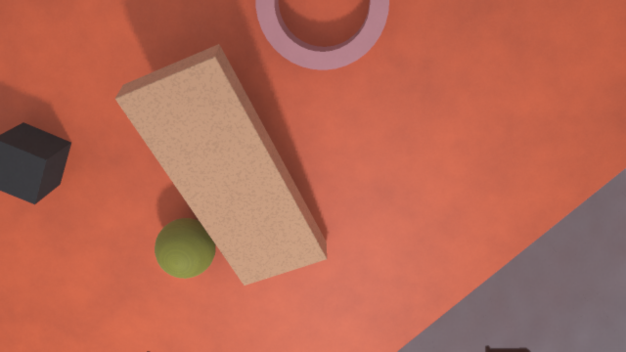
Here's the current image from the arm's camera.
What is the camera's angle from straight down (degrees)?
23°
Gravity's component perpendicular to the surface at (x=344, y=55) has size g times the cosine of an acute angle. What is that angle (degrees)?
0°
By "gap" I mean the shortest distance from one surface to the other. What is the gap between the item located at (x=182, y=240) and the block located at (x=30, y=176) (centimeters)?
11 centimeters
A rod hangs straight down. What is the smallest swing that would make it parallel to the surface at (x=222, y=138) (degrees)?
77°
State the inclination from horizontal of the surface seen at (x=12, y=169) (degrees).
0°
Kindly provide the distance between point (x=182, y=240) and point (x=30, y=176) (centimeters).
14 centimeters
